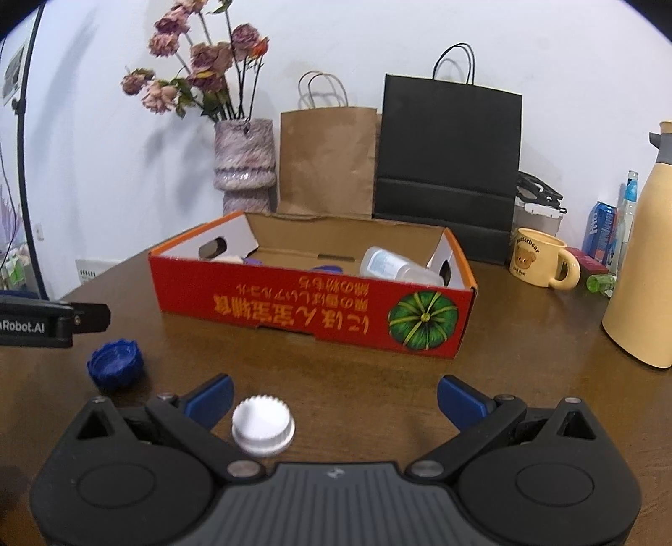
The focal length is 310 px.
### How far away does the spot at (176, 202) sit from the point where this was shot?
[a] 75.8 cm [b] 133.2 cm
a

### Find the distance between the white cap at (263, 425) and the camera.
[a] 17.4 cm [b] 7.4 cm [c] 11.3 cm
a

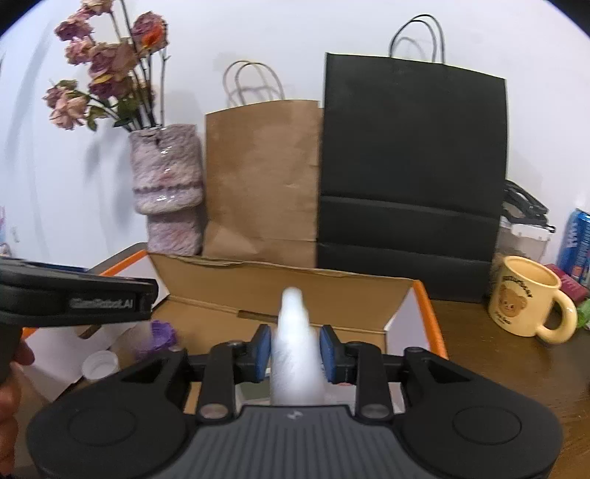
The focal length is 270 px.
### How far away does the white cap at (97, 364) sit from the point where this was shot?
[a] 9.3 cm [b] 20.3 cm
b

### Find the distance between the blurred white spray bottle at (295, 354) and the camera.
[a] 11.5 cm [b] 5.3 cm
a

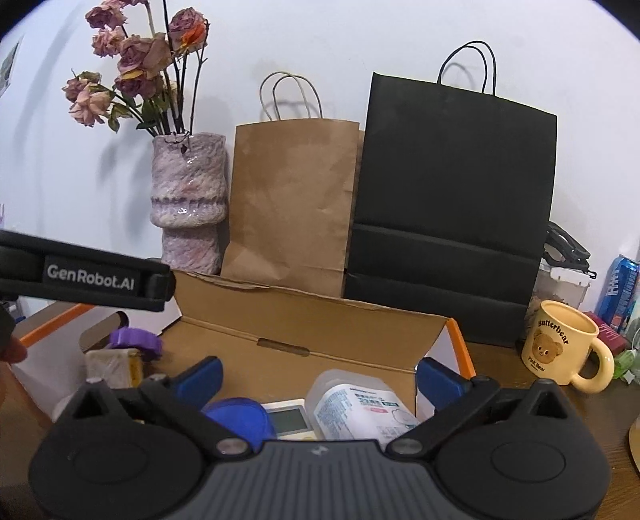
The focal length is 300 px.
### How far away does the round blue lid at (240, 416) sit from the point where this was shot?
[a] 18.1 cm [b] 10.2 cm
a

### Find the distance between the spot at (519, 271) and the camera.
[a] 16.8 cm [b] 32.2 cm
b

